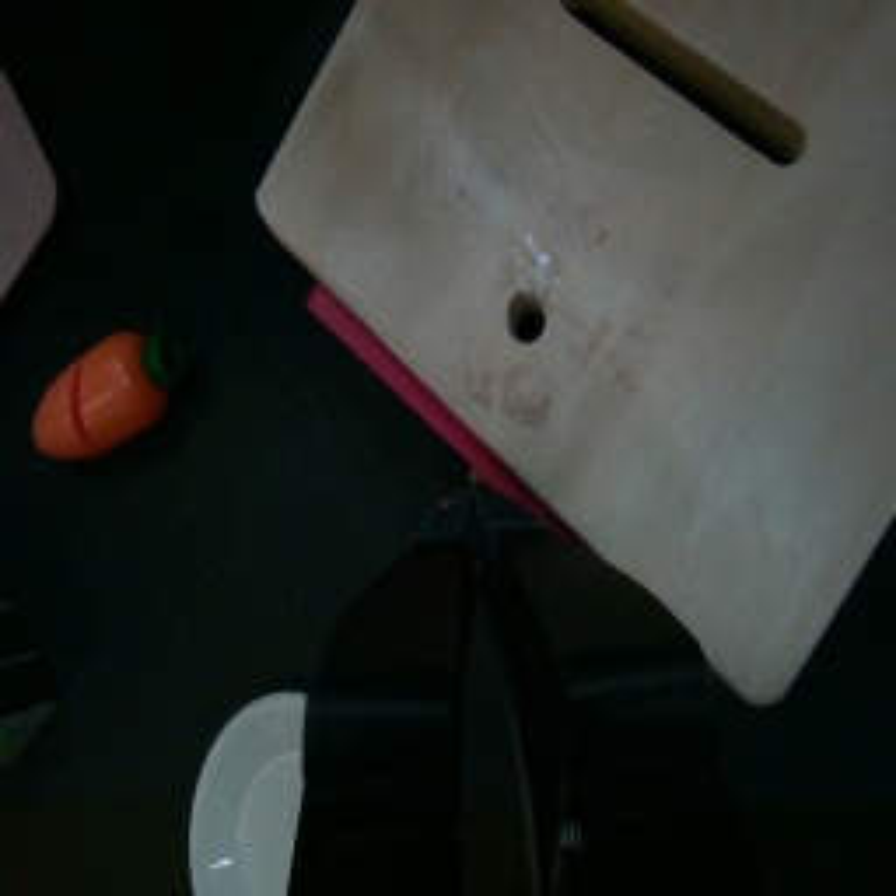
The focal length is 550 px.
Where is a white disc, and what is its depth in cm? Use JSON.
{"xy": [250, 792], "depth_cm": 24.3}
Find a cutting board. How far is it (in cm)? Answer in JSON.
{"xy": [614, 246], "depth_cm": 12.1}
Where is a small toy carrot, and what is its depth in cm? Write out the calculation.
Position in the image: (106, 397)
Endpoints: (44, 454), (170, 344)
Apparent span = sqrt((170 - 44)**2 + (454 - 344)**2) = 167 px
Actual span ~ 7.7 cm
Depth = focal length * actual span / apparent span = 550 * 7.7 / 167 = 25.4 cm
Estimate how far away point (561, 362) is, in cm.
12.2
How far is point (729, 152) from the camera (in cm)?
11.6
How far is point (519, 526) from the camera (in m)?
0.115
